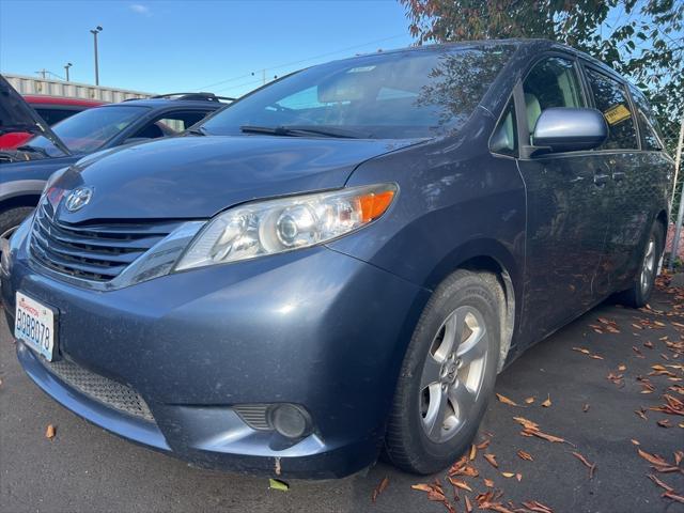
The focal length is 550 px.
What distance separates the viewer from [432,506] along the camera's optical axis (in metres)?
1.88

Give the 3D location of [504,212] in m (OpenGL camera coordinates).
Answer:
(0.62, 0.17, -2.09)

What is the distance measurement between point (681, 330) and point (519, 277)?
2394mm

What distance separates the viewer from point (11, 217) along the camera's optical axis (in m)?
3.59

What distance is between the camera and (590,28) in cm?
617

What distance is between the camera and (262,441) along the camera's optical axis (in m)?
1.58

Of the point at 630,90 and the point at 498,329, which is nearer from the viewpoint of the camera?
the point at 498,329

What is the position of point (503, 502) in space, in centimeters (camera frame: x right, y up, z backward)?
(56, -86, -190)

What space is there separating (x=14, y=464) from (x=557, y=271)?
240cm

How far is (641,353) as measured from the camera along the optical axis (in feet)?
11.2

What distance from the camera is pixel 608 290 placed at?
133 inches

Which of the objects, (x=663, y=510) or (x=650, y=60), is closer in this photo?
(x=663, y=510)

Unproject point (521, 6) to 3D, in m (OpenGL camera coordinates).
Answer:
(2.07, 2.89, -6.32)

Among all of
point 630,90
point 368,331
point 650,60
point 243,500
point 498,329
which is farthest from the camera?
point 650,60

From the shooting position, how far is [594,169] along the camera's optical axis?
2812mm

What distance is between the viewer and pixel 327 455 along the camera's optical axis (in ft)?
5.16

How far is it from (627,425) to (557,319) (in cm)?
57

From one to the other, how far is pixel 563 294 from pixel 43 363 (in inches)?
91.0

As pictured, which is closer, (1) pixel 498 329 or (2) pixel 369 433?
(2) pixel 369 433

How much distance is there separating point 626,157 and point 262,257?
267 centimetres

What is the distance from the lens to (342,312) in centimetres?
150

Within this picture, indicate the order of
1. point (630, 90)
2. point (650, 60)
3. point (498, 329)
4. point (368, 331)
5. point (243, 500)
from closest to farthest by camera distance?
point (368, 331), point (243, 500), point (498, 329), point (630, 90), point (650, 60)

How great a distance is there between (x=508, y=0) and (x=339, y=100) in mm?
4712
